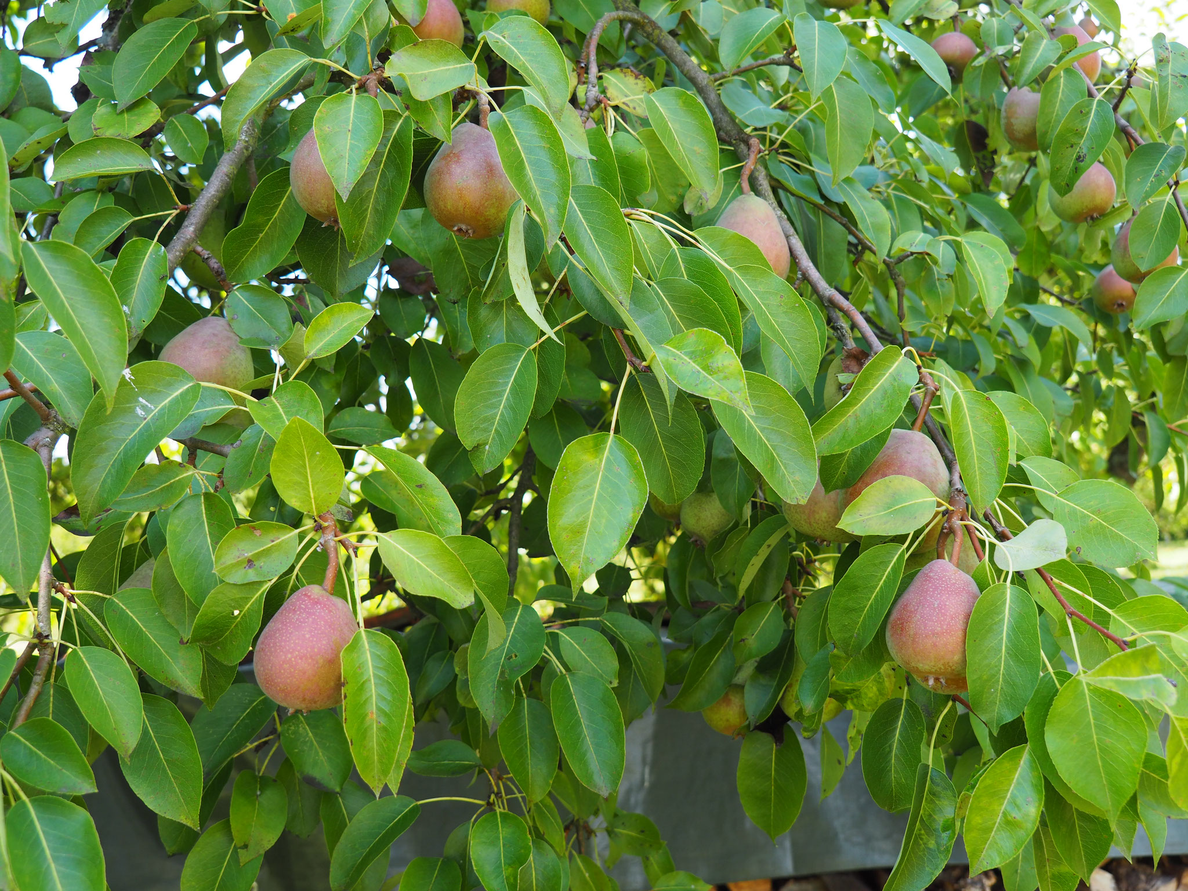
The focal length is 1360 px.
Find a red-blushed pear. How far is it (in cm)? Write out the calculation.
Position in the image: (934, 626)
Edge pixels: (929, 689), (938, 560)
Size in the image = sqrt((938 - 929)^2 + (689 - 560)^2) = 129 px
Actual size: about 7.2 cm
Depth = focal length * actual size / size in the image = 1360 * 7.2 / 129 = 75.9 cm
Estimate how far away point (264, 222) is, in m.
0.90
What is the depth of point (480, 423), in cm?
80.1
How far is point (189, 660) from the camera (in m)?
0.77
